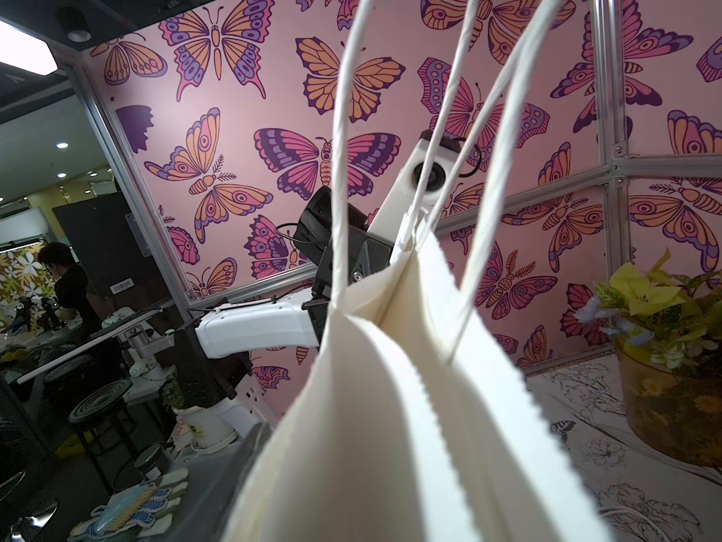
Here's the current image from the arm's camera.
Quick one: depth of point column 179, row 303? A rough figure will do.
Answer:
0.71m.
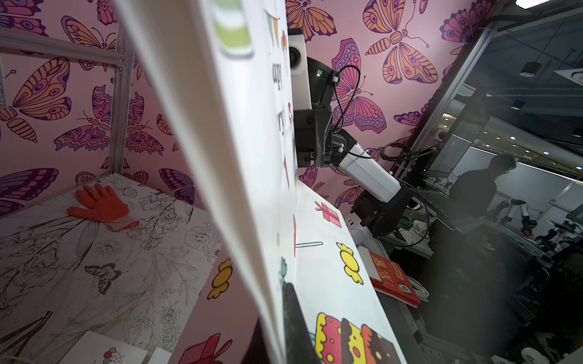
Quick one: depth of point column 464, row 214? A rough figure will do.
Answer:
0.68m.
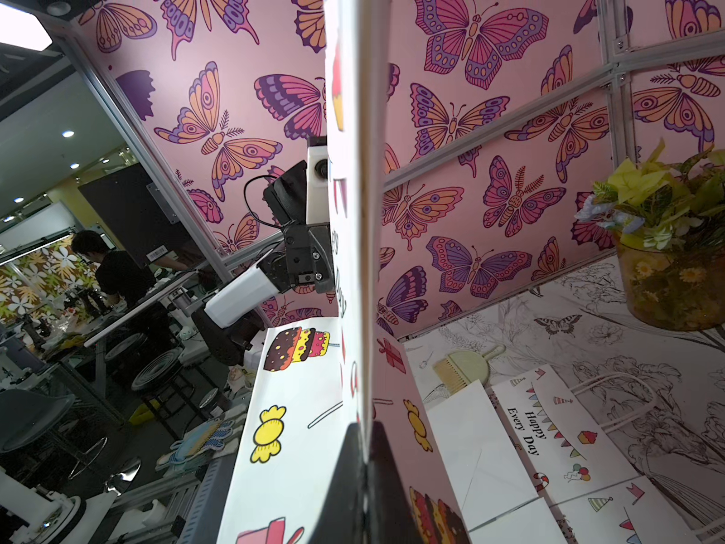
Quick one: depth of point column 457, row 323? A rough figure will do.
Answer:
0.82m.
